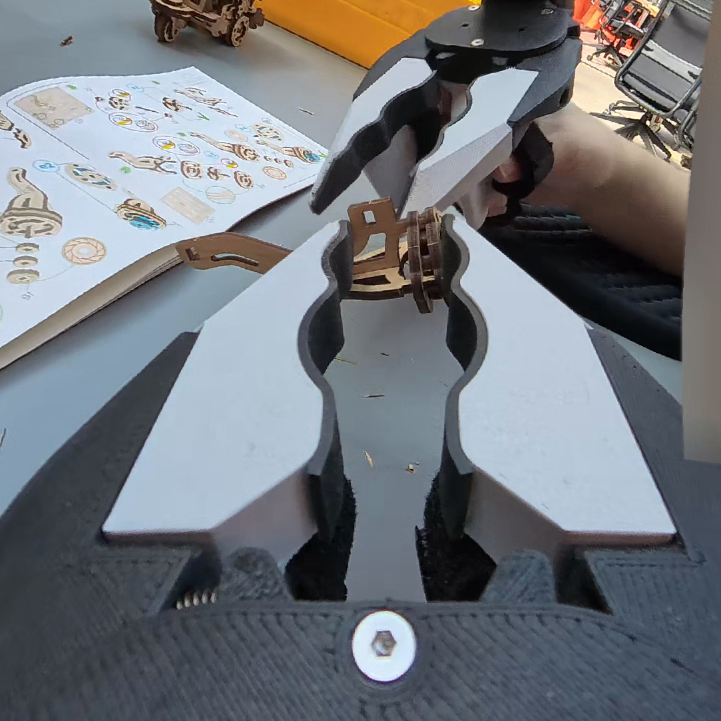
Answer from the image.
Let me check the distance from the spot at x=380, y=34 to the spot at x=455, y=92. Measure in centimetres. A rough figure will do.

The distance is about 29 centimetres.

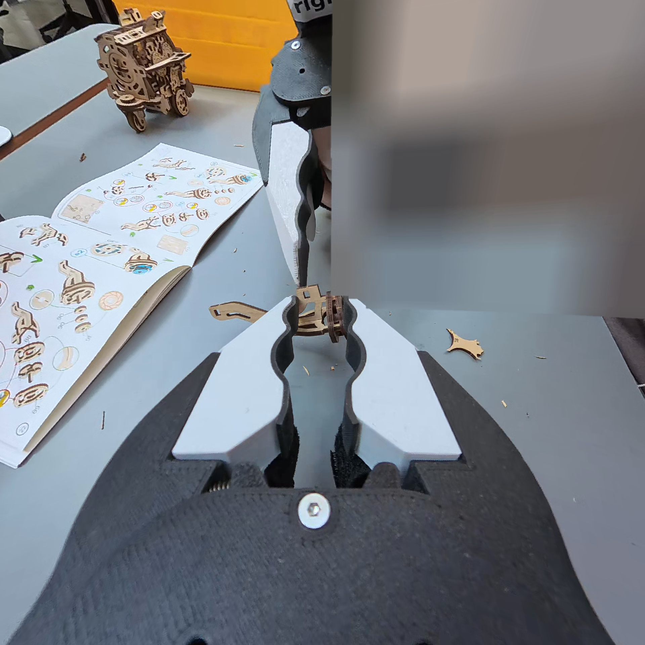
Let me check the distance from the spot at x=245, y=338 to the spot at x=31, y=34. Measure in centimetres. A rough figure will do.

The distance is about 459 centimetres.

